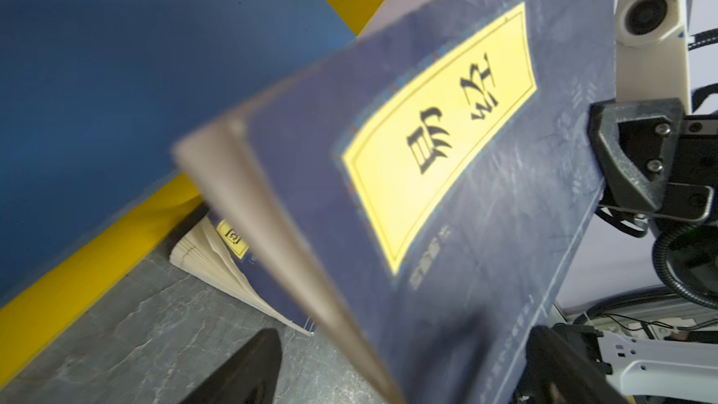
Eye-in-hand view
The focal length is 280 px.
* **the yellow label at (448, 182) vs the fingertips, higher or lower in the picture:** higher
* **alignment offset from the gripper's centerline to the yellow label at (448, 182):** right 1 cm, up 5 cm
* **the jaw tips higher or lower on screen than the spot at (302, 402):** higher
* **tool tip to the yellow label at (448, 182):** 6 cm
